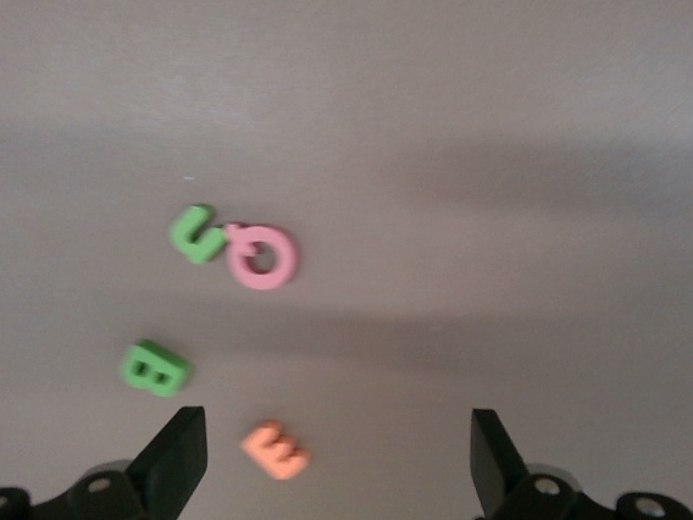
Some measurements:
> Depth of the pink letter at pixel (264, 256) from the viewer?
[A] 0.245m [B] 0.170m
A
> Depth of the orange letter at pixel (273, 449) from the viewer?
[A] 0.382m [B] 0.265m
B
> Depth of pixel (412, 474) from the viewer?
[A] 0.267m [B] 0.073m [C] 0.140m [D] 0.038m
A
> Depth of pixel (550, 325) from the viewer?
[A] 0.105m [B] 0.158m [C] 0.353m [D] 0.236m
D
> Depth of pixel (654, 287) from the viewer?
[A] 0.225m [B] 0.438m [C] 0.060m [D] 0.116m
A
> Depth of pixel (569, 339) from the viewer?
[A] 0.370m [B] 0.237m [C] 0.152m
B
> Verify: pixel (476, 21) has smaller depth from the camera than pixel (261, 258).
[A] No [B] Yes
B
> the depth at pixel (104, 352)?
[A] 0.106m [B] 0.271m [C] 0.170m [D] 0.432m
B
